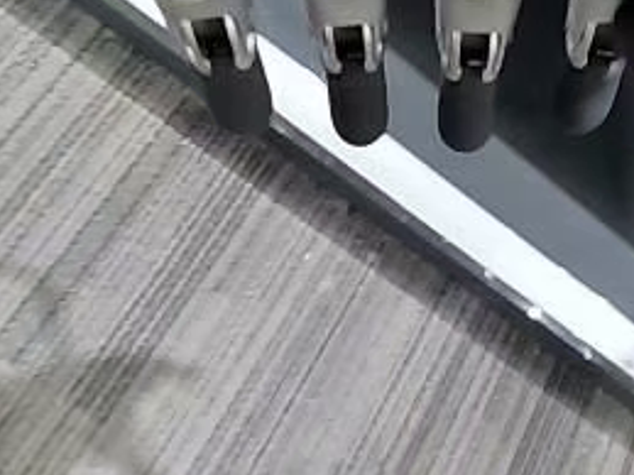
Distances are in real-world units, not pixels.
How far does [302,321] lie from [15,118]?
0.27 meters

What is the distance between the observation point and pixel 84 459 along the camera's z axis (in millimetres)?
603

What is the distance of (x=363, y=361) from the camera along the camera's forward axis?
682mm

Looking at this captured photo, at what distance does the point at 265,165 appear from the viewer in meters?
0.70

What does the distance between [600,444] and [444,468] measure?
0.18 meters

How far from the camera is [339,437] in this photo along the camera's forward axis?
0.66m

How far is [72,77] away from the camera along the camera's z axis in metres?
0.68

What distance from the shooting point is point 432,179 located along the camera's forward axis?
0.57 metres

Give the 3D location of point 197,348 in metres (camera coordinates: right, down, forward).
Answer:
(-0.094, 0.092, 0.646)

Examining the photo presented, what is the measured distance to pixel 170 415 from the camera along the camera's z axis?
626 mm

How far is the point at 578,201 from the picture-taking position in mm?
608

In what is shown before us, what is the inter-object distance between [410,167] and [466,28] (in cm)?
43.1

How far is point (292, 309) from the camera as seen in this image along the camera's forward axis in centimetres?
67.6

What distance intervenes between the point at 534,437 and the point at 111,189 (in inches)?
17.32

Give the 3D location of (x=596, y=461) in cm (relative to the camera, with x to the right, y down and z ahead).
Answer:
(28.2, 22.8, 72.6)

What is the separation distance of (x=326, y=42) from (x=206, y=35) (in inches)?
1.18

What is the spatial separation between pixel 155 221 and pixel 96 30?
0.17m

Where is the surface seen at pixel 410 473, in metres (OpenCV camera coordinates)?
(0.082, 0.212, 0.667)
